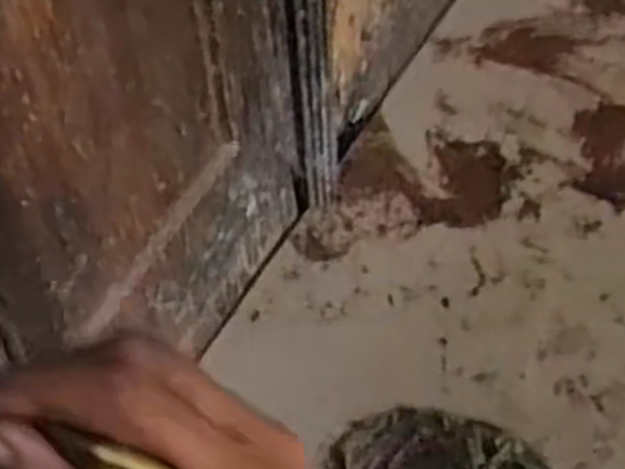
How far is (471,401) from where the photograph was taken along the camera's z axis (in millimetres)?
1038

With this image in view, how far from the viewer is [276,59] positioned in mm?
1002

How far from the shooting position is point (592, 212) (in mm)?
1156

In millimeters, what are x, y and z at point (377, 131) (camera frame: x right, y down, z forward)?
(78, -124, 1260)

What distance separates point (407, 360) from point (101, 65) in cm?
48.1

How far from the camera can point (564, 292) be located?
1.10 m

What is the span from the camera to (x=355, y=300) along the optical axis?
1.11 m

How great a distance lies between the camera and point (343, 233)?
45.94 inches

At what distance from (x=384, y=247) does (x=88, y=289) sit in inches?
16.34

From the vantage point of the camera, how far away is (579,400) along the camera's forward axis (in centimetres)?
101.9

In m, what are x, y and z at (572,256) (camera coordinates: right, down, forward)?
(0.279, 0.024, 1.118)

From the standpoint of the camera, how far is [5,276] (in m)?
0.73

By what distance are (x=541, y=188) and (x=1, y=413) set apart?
0.97 metres

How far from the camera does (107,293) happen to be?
86.6 cm

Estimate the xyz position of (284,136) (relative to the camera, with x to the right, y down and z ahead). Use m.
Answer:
(-0.029, -0.101, 1.076)

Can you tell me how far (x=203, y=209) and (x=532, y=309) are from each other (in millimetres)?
370

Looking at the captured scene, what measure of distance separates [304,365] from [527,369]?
0.23 m

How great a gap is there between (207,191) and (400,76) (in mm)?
430
